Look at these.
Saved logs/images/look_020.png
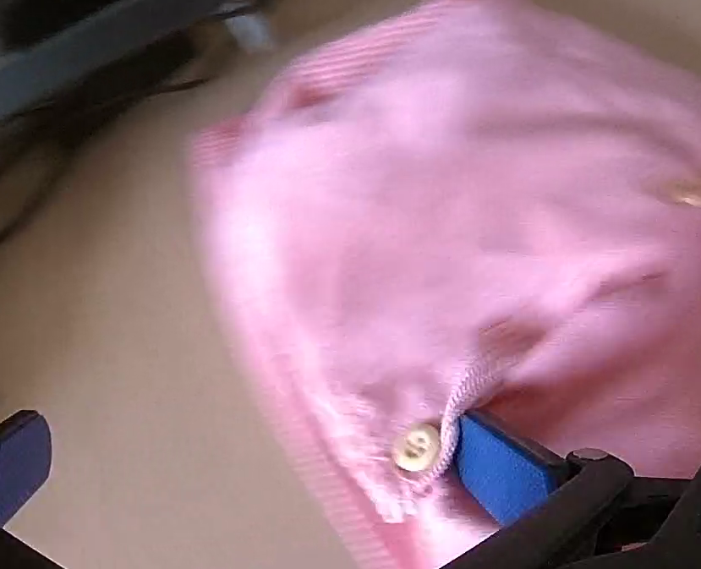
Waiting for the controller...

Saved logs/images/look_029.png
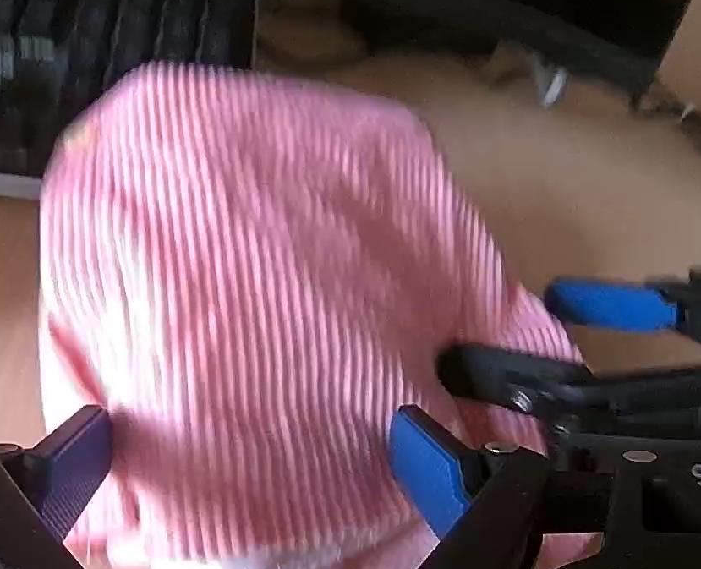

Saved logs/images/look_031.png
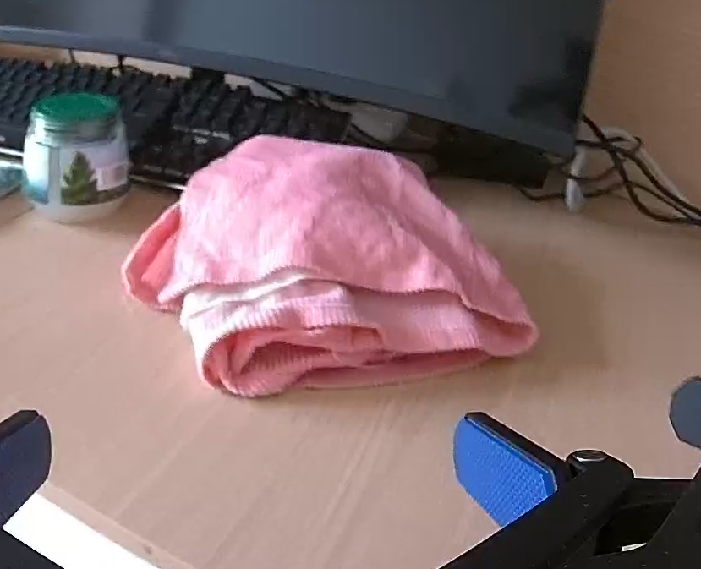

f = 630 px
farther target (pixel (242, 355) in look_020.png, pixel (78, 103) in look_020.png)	pixel (78, 103) in look_020.png
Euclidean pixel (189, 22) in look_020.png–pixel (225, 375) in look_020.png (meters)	0.116
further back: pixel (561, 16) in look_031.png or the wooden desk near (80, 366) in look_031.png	pixel (561, 16) in look_031.png
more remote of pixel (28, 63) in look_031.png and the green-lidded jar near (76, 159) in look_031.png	pixel (28, 63) in look_031.png
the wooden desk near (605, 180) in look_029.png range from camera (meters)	0.393
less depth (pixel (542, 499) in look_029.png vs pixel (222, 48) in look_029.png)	pixel (542, 499) in look_029.png
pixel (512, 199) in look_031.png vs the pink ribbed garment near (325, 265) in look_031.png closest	pink ribbed garment near (325, 265) in look_031.png
